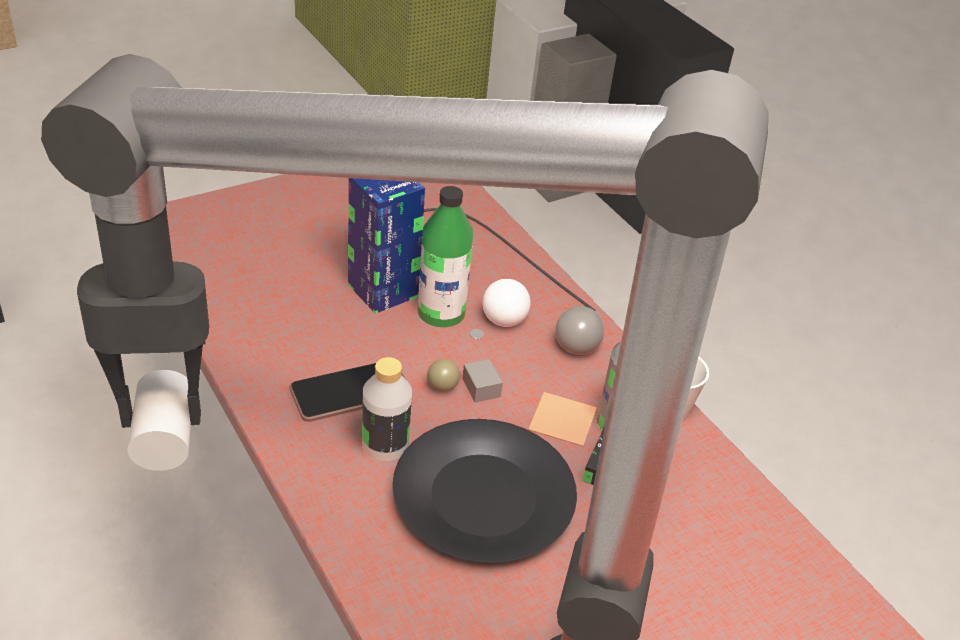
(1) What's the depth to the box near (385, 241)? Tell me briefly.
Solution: I'd estimate 1.44m.
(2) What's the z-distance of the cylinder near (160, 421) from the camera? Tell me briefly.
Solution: About 0.98m from the camera.
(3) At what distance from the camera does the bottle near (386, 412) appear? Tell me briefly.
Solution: Its depth is about 1.26m.
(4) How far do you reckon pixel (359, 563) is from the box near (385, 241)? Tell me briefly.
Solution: ~0.45m
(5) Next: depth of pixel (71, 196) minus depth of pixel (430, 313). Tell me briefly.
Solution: Roughly 1.45m farther from the camera.
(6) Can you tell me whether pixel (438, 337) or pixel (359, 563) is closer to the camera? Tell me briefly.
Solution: Looks like pixel (359, 563).
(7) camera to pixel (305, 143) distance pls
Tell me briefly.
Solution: 0.74m.
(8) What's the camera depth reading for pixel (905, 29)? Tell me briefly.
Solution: About 4.21m from the camera.
